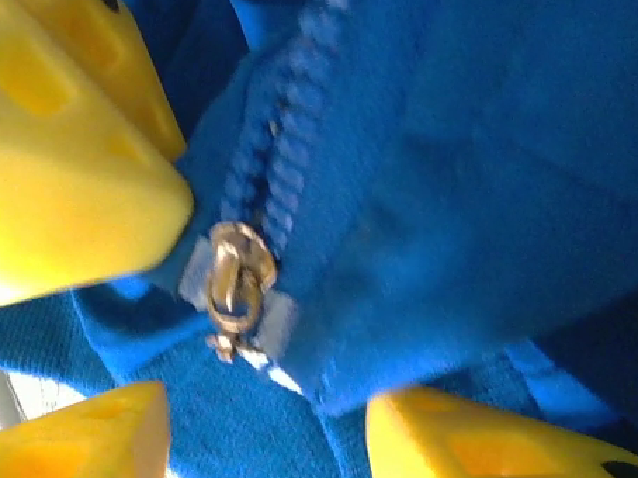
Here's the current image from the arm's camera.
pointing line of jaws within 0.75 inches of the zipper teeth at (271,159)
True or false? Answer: false
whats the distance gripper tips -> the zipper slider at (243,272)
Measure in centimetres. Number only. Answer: 2.9
